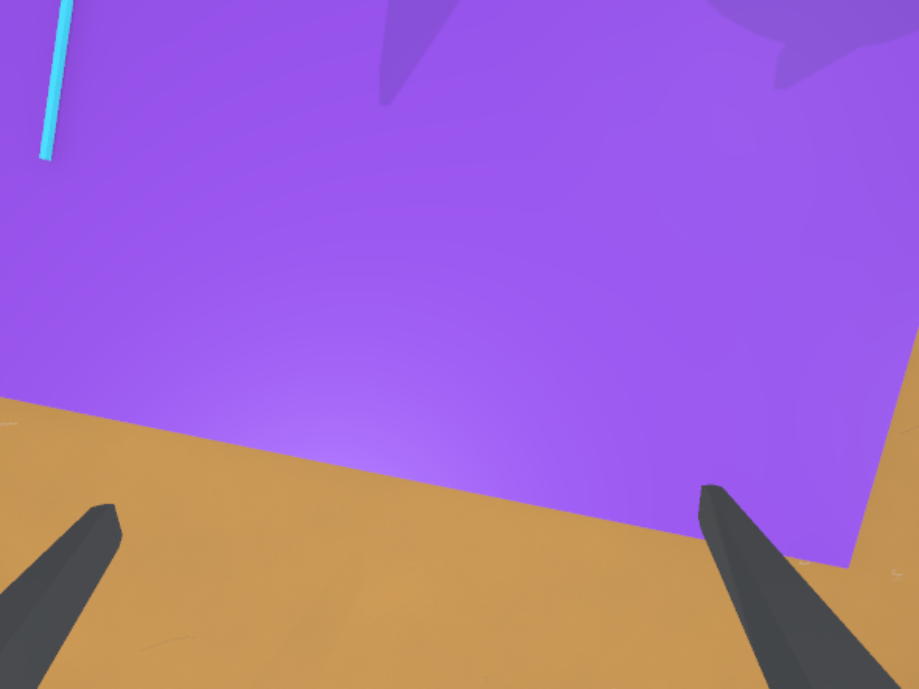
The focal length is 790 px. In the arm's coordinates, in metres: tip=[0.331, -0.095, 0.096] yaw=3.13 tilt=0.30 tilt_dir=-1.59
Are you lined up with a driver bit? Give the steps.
Driver bit: at (56, 80)
Spot straight below the gripper: (436, 382)
Error right in the image ~ -0.103 m
Error up in the image ~ 0.089 m
Image right, in the arm's axes = (cos(yaw), sin(yaw)) = (cos(3.13), sin(3.13)) = (-1.000, 0.012)
Image up, in the arm's axes = (-sin(yaw), cos(yaw)) = (-0.012, -1.000)
Move = error right * image right + error up * image up = -0.103 * (-1.000, 0.012) + 0.089 * (-0.012, -1.000) = (0.102, -0.090) m
Target = tip + move = (0.331, -0.095) + (0.102, -0.090) = (0.433, -0.185) m
Distance to move = sqrt(0.102**2 + (-0.090)**2) = 0.136 m
Lined up (within 0.02 m)? 0.136 >= 0.02, so no
